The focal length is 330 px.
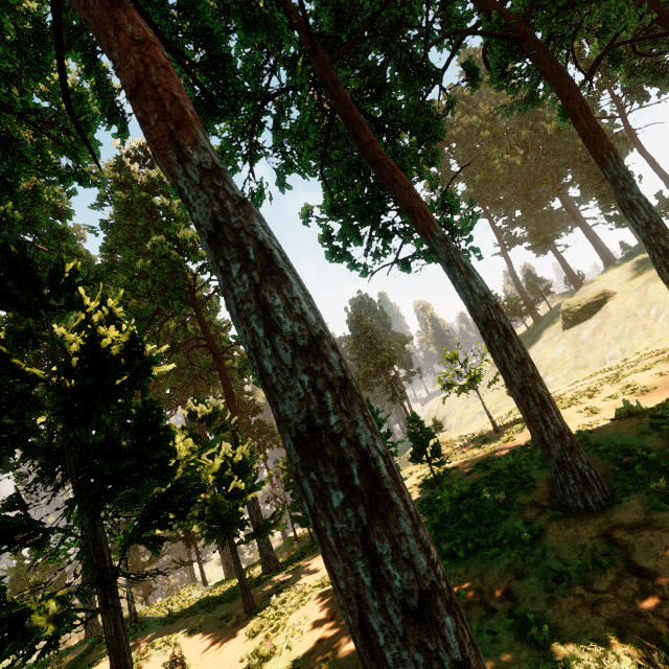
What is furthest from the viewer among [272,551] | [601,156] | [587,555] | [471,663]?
[272,551]

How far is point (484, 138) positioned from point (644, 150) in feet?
83.4

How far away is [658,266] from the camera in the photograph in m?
10.6

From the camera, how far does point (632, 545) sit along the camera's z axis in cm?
593

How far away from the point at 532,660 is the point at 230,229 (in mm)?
6959

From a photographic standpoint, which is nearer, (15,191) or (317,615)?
(317,615)

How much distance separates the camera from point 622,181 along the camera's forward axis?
35.5ft

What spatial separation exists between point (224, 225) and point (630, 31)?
2948cm

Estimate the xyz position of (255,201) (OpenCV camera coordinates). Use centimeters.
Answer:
(-250, -421, 1058)

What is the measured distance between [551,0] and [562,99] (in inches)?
153

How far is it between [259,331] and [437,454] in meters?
17.3

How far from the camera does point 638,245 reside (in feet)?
166

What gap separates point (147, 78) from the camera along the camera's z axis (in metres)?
2.52

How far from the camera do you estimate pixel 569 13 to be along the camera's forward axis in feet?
37.1

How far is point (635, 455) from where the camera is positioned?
824 centimetres

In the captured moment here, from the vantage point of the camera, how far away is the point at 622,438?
9.23 metres

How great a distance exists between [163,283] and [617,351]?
38.7 meters

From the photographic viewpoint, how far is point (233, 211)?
219cm

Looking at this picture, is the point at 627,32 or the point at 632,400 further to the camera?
the point at 627,32

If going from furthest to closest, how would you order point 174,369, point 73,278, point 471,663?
1. point 174,369
2. point 73,278
3. point 471,663

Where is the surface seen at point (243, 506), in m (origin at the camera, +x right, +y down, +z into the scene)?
(-3.92, 7.37, 14.34)

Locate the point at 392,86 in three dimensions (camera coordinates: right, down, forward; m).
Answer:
(2.45, -10.48, 14.12)
